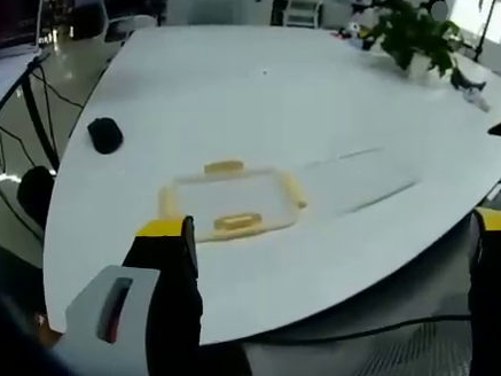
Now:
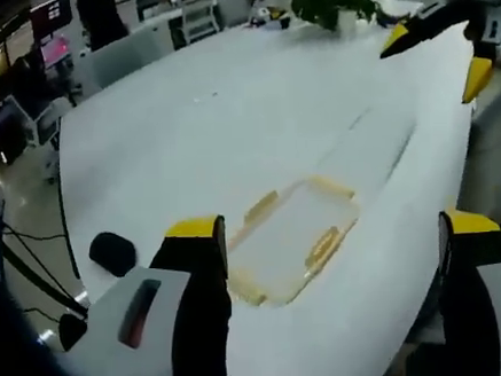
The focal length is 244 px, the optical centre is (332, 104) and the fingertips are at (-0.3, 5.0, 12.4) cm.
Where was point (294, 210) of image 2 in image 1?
[249, 186]
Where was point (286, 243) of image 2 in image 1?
[220, 205]
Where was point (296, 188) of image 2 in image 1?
[263, 173]
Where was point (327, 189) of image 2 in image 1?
[286, 189]
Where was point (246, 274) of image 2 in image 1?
[176, 205]
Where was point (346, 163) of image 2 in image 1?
[322, 179]
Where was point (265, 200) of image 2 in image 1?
[228, 163]
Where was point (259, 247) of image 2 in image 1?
[201, 194]
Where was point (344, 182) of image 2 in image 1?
[305, 193]
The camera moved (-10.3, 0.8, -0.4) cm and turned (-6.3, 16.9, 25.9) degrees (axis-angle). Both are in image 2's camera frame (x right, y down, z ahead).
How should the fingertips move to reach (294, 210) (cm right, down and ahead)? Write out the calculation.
Match in image 1: (249, 186)
Lens distortion: small
With the camera's turn undone = (249, 186) rotated by (6.3, -16.9, -25.9) degrees = (211, 213)
Disparity in x = 211 - 294 = -83 px
Pixels from centre = 211 - 332 = -121 px
Depth = (focal length × move right - pixels from centre × move ahead) / disparity = (244 × (-10.3) - (-121) × (-0.4)) / (-83) = (-2513.2 - 48.4) / (-83) = -2561.6 / (-83) = 30.9 cm
Right of the camera ≈ -5.3 cm
Down from the camera ≈ 14.4 cm
Offset = (right, down, depth) - fingertips = (-5.3, 14.4, 30.9) - (-0.3, 5.0, 12.4) = (-5.0, 9.4, 18.5) cm
Would closing now pinch that exact spot? no
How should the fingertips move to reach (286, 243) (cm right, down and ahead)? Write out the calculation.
Match in image 1: (220, 205)
Lens distortion: noticeable, but triangulation still works here
With the camera's turn undone = (220, 205) rotated by (6.3, -16.9, -25.9) degrees = (190, 248)
Disparity in x = 190 - 286 = -96 px
Pixels from centre = 190 - 332 = -142 px
Depth = (focal length × move right - pixels from centre × move ahead) / disparity = (244 × (-10.3) - (-142) × (-0.4)) / (-96) = (-2513.2 - 56.8) / (-96) = -2570 / (-96) = 26.8 cm
Right of the camera ≈ -5.9 cm
Down from the camera ≈ 17.5 cm
Offset = (right, down, depth) - fingertips = (-5.9, 17.5, 26.8) - (-0.3, 5.0, 12.4) = (-5.6, 12.5, 14.4) cm
Would closing now pinch that exact spot? no
